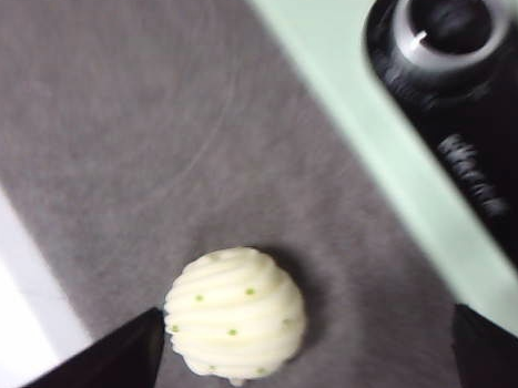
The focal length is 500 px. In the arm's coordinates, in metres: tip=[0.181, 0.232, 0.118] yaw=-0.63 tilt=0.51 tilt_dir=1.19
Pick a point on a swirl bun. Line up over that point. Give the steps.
Swirl bun: pixel (235, 313)
Spot straight below the gripper: (336, 298)
Gap right in the picture ≈ -0.036 m
Gap up in the picture ≈ -0.004 m
Picture right, in the arm's axes = (cos(yaw), sin(yaw)) = (cos(-0.63), sin(-0.63)) = (0.808, -0.589)
Picture up, in the arm's axes = (-sin(yaw), cos(yaw)) = (0.589, 0.808)
Move = gap right × picture right + gap up × picture up = -0.036 × (0.808, -0.589) + (-0.004) × (0.589, 0.808) = (-0.031, 0.018) m
Goal = tip + move = (0.181, 0.232) + (-0.031, 0.018) = (0.150, 0.250) m
Distance to move = √((-0.031)² + 0.018²) = 0.036 m
Already lined up (within 0.02 m)? 0.036 ≥ 0.02, so no
